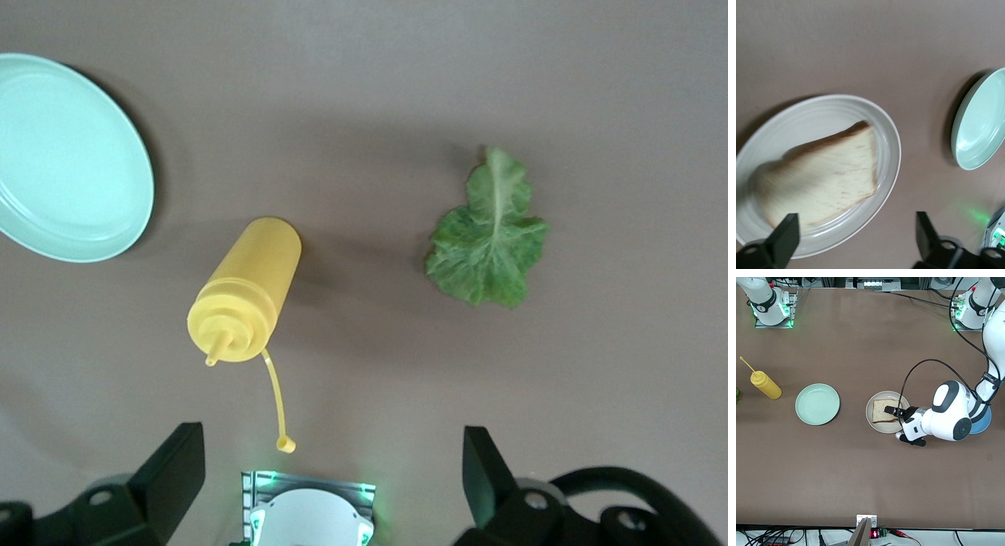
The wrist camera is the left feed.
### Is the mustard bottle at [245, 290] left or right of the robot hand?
Left.

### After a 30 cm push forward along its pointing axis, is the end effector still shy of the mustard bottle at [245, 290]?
No.

